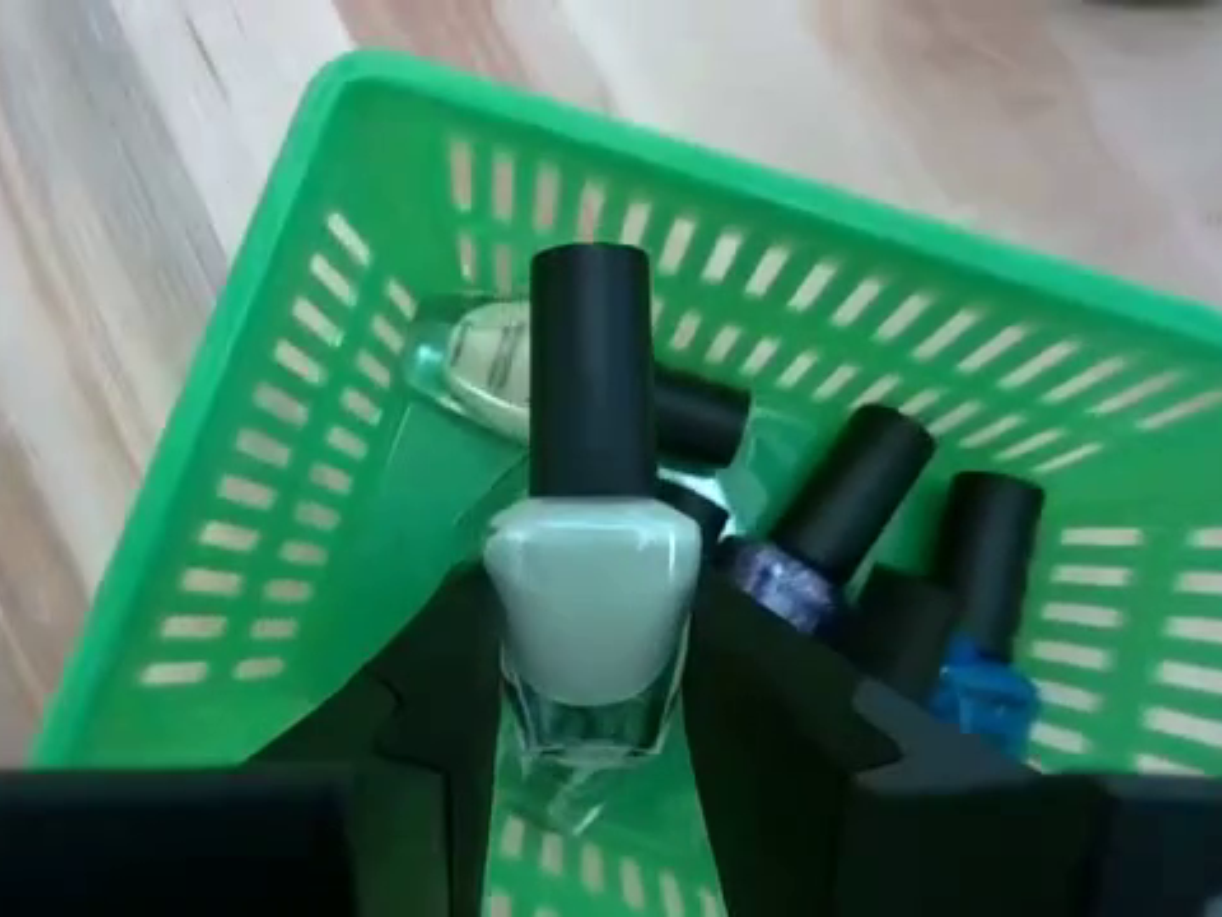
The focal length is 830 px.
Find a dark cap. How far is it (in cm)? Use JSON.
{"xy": [589, 276], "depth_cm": 10.1}
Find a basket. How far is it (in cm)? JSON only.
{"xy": [1090, 385], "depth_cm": 12.2}
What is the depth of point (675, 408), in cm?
14.7
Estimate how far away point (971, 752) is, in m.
0.060
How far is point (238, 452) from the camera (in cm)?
11.6
